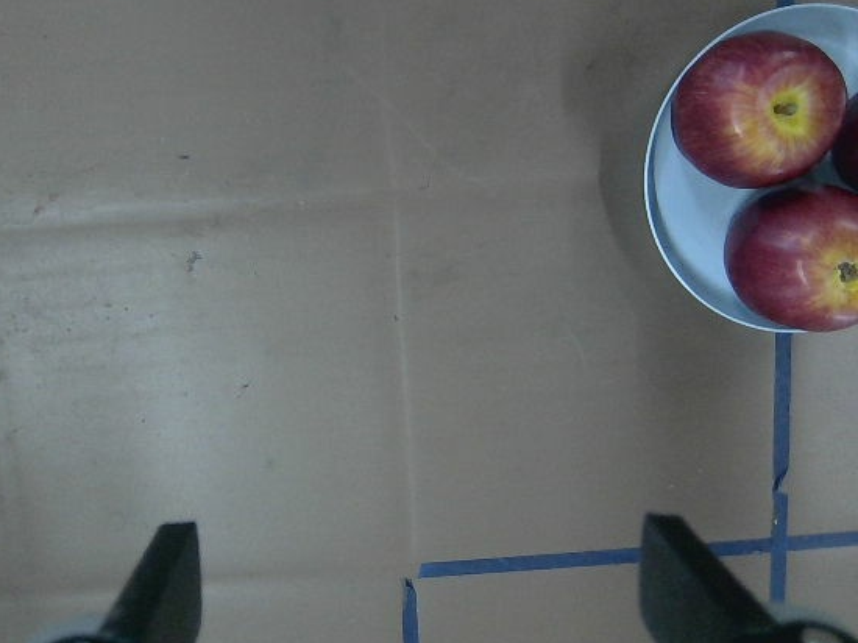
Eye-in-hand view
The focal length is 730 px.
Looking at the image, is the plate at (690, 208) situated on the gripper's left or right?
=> right
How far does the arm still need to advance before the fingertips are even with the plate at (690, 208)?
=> 26.9 centimeters
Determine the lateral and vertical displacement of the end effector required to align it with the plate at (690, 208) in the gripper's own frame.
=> right: 17.7 centimeters / up: 6.7 centimeters
